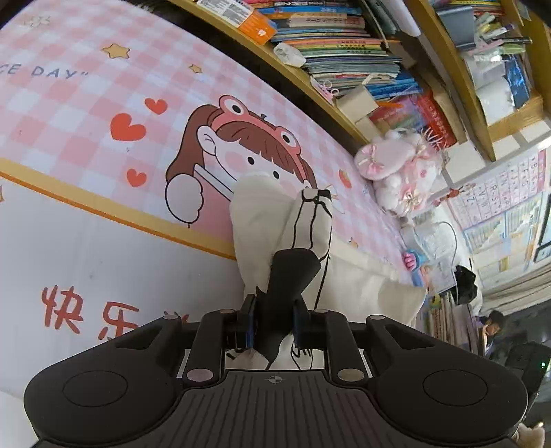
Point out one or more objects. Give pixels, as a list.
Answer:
- T-shirt [262,214]

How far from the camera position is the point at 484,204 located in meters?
1.087

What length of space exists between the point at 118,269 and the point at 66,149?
98 mm

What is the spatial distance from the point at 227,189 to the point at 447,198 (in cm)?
67.3

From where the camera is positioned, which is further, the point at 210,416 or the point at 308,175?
the point at 308,175

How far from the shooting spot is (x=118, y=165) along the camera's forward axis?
0.521ft

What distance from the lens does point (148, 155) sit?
7.12 inches

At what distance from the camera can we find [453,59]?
12.09 inches

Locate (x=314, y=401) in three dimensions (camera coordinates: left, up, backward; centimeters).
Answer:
(-0.9, -3.8, -5.0)

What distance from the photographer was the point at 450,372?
52 mm

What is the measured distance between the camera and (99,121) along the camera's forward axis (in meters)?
0.156

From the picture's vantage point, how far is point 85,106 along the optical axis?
0.487 feet

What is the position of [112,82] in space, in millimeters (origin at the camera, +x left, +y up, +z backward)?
(154, 146, -173)

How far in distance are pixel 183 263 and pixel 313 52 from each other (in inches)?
18.34

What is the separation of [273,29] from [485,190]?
1281 millimetres

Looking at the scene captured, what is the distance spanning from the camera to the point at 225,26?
30.4 centimetres

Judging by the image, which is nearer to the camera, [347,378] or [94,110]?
[347,378]

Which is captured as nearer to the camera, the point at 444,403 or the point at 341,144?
the point at 444,403
